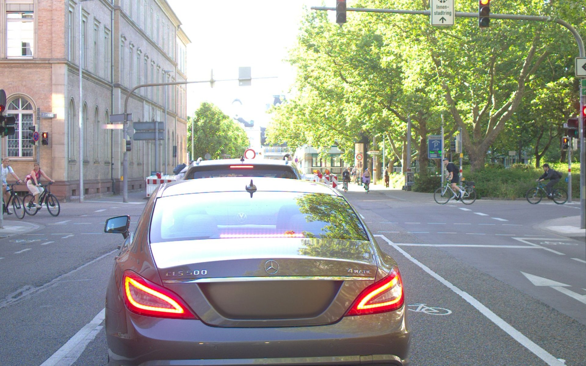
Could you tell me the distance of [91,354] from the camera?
28.1 ft

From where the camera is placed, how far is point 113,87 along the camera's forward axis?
53.8m

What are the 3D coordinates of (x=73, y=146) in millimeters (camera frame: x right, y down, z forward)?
(-9238, -1382, 44309)

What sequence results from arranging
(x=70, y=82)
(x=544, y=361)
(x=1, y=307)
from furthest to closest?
(x=70, y=82)
(x=1, y=307)
(x=544, y=361)

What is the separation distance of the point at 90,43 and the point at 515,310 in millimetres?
35865

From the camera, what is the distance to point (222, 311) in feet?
18.6

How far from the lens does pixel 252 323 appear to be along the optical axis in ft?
18.6

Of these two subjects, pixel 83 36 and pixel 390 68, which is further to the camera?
pixel 390 68

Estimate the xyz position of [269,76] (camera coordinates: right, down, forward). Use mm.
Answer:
(-1003, -4666, 47840)

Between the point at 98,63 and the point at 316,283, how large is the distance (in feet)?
150

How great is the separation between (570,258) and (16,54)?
103 ft

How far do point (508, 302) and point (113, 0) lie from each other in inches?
1747

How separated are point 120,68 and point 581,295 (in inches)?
1802

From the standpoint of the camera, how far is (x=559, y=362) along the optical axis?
328 inches

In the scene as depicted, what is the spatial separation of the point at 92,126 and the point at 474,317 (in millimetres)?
40795

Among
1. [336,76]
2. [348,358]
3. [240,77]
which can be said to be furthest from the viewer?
[336,76]

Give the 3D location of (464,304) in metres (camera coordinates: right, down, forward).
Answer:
(1.95, 1.40, 11.76)

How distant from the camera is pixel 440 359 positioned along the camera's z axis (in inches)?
330

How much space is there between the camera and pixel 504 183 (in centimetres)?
5039

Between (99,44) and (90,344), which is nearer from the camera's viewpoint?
(90,344)

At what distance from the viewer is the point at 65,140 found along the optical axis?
145ft

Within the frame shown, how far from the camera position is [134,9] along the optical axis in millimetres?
59516

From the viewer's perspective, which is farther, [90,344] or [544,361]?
[90,344]
